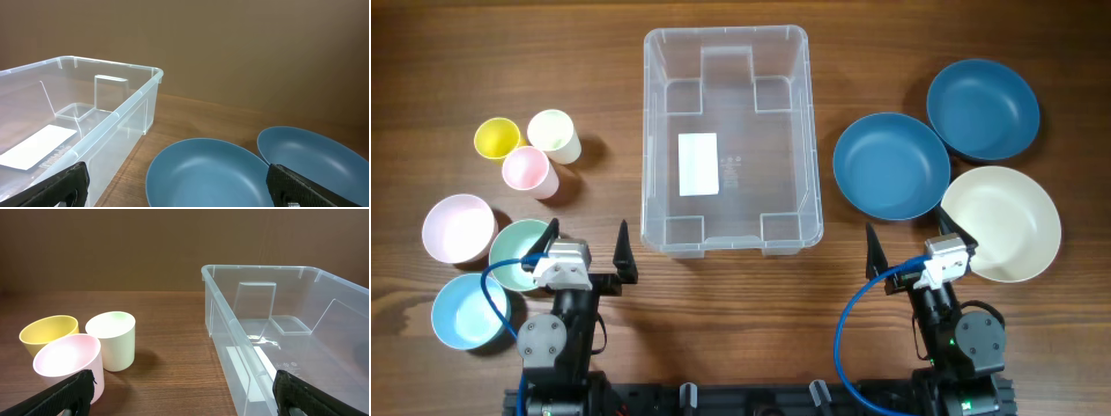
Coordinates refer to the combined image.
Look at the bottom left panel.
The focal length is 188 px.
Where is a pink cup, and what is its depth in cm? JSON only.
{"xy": [69, 361], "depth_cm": 27.6}
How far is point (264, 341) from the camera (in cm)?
40.1
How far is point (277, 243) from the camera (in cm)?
56.4
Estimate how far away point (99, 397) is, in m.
0.275
